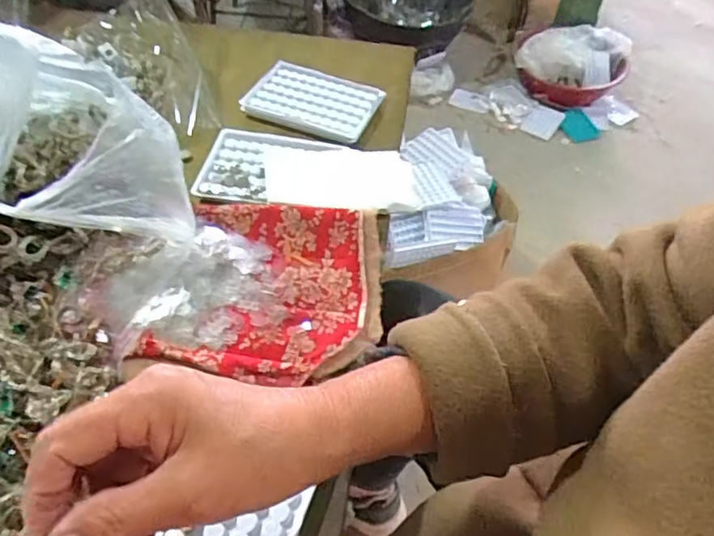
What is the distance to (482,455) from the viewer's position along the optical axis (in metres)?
0.287

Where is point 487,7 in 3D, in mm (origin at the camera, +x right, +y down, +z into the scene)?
(415, -827, 1830)

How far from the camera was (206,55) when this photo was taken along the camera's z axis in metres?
0.648

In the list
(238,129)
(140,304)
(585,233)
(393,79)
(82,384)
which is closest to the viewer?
(82,384)

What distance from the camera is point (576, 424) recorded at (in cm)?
29.2

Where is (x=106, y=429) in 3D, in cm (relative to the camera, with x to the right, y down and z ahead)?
(-9.9, 6.4, 22.8)

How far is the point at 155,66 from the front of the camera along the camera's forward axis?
626mm

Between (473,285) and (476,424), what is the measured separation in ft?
2.669

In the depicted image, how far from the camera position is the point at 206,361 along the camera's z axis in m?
0.396

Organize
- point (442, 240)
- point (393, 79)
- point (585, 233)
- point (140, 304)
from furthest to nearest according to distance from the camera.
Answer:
point (585, 233)
point (442, 240)
point (393, 79)
point (140, 304)

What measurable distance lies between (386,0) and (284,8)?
51.5cm

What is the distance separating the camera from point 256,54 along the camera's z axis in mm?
658

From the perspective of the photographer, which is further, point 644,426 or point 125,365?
point 125,365

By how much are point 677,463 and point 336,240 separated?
0.306 meters

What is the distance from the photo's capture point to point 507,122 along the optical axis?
1734 millimetres

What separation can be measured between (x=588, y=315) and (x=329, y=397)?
5.42 inches

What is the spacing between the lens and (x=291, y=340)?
1.362 feet

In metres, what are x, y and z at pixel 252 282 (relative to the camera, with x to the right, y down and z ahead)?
(-0.080, 0.011, 0.443)

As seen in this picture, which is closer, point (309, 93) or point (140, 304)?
point (140, 304)

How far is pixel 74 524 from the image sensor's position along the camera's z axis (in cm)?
22.1

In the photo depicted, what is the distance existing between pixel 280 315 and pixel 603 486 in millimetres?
245

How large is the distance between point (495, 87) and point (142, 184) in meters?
1.627

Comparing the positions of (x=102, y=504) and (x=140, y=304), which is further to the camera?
(x=140, y=304)
